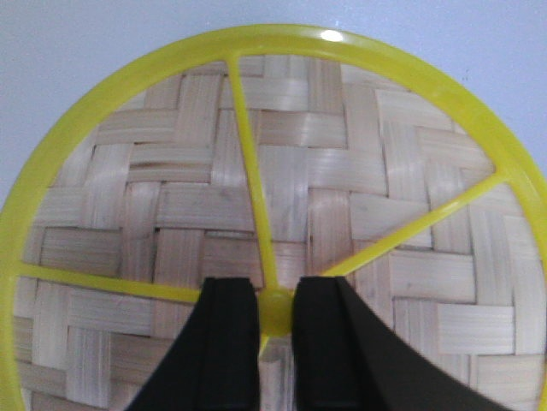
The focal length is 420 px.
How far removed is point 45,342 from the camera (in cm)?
13.9

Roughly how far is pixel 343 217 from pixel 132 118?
0.278 feet

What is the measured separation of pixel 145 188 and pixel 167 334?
48 mm

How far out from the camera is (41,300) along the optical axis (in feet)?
0.47

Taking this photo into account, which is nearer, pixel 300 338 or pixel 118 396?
pixel 300 338

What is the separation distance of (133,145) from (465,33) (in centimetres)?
26.2

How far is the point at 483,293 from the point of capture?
0.14m

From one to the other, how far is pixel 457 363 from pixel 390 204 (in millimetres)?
54

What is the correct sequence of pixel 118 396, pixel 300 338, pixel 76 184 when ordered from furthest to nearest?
pixel 76 184
pixel 118 396
pixel 300 338

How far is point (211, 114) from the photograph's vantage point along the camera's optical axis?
0.499 ft

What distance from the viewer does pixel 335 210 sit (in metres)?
0.14

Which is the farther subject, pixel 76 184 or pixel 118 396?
pixel 76 184

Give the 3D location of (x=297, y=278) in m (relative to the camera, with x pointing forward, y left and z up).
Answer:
(0.133, -0.009, -0.026)

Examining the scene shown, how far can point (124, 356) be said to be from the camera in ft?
0.43

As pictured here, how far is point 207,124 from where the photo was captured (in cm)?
15.1

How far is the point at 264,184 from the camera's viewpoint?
14.2cm

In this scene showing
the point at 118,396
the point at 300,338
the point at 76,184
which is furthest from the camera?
the point at 76,184

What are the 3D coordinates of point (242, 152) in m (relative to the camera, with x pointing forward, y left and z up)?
(0.146, 0.010, 0.015)

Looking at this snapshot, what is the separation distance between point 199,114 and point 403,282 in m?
0.09

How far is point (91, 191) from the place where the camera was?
0.486 feet

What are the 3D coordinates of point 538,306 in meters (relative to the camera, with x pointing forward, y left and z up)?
(0.144, -0.091, -0.038)

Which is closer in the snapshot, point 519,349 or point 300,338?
point 300,338

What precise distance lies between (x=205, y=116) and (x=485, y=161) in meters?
0.10
